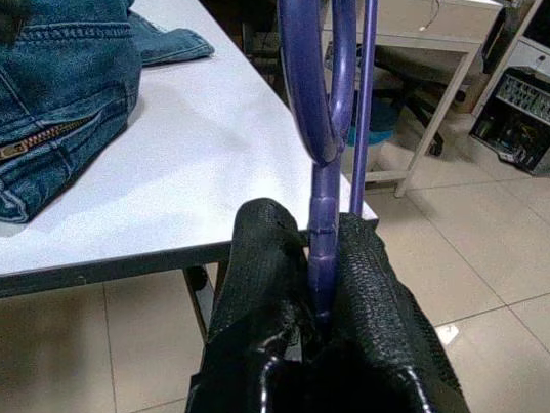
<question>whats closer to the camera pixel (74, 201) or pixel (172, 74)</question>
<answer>It looks like pixel (74, 201) is nearer.</answer>
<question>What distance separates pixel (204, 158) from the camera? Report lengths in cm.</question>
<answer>29.2 cm, roughly.</answer>
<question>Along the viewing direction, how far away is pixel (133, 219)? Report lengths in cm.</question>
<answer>Roughly 23.5 cm.</answer>
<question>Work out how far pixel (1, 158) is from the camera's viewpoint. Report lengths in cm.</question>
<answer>The depth is 21.2 cm.</answer>
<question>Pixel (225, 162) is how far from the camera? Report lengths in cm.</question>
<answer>Depth: 29.1 cm.</answer>
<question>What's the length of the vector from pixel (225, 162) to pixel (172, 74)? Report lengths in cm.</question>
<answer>I get 15.2 cm.</answer>
